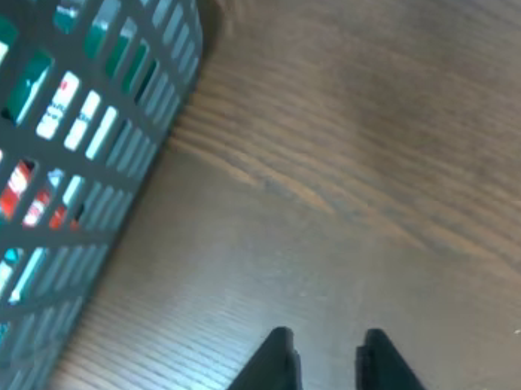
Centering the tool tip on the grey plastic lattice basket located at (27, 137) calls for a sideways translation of 11 centimetres to the left.
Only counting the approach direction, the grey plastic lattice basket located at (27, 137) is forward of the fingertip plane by 9 centimetres.
